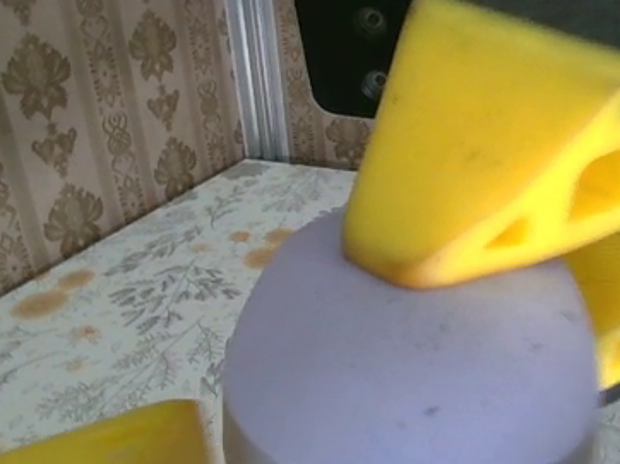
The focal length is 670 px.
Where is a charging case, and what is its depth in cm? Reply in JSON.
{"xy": [401, 406], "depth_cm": 6.9}
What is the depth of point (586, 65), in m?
0.072
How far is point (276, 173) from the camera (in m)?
0.781
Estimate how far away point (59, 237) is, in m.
0.605
